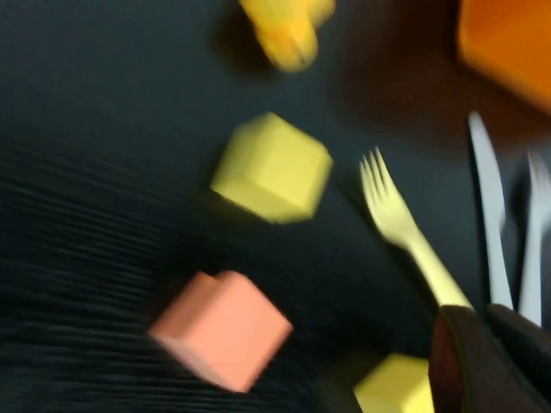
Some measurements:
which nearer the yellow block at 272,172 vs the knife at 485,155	The yellow block
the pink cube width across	51 mm
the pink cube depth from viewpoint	211 mm
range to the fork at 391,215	319 mm
